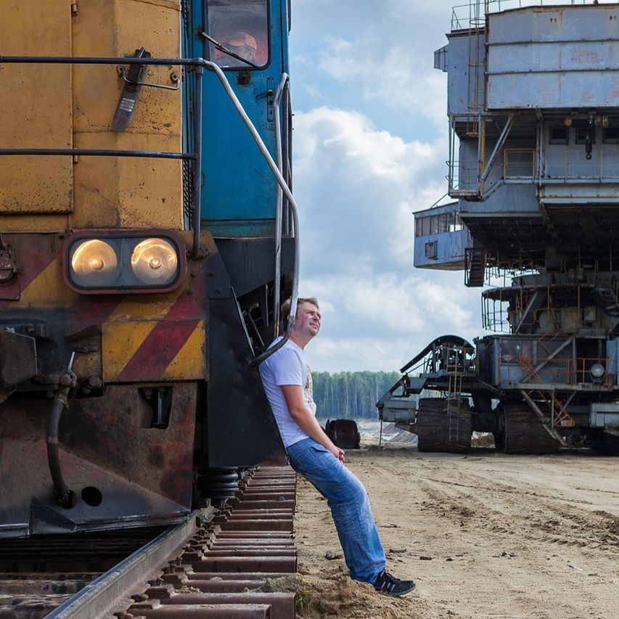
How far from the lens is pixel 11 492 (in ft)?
15.3

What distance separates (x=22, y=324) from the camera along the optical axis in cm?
475

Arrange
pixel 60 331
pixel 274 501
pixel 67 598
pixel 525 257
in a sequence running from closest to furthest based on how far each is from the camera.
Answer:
pixel 67 598, pixel 60 331, pixel 274 501, pixel 525 257

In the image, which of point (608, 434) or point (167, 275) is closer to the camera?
point (167, 275)

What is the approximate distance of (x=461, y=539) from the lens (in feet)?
25.8

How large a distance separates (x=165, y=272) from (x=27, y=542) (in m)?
1.88

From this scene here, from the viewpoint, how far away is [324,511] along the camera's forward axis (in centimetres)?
988

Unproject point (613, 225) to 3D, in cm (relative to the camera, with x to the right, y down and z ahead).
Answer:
(838, -232, 2759)

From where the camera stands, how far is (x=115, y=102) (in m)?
5.18

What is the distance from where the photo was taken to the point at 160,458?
191 inches

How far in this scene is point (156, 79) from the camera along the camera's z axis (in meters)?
5.27

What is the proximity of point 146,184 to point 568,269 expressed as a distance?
25.4 m

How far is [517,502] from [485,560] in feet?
15.6

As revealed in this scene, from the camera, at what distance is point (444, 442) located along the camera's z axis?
25562mm

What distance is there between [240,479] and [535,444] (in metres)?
17.7

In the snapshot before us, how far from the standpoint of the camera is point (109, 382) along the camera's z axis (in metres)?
4.83

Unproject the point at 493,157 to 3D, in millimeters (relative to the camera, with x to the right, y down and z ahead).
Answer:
(4999, -4113, 27156)

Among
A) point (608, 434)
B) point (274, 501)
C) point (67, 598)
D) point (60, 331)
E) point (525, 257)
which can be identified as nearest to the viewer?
point (67, 598)

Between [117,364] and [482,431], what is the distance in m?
24.9

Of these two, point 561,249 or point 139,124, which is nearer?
point 139,124

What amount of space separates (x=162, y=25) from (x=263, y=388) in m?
2.02

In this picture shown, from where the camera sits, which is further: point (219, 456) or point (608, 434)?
point (608, 434)

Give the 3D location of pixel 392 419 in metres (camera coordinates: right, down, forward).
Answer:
(2.23, 2.93, 26.73)
